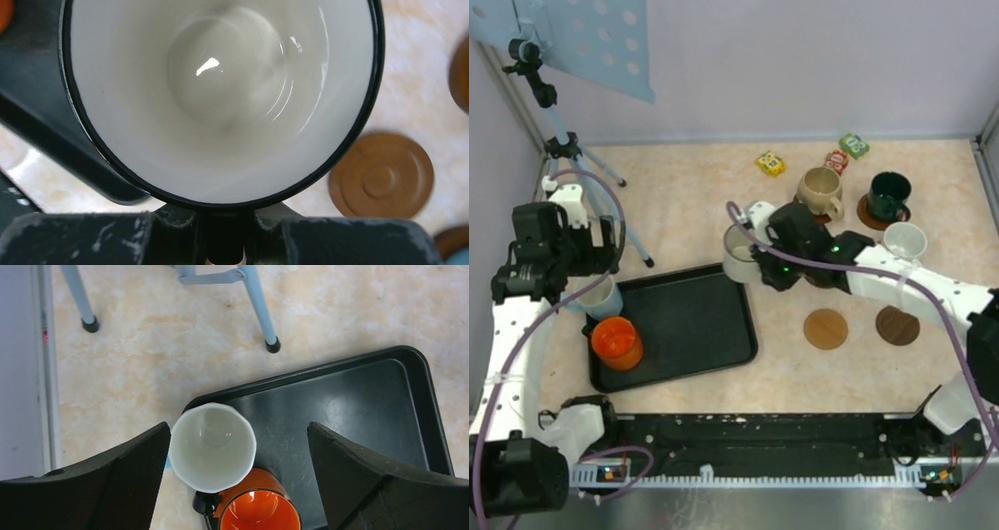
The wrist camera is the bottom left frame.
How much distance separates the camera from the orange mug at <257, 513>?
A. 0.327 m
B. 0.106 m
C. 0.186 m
A
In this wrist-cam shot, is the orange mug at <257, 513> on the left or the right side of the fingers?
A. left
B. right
B
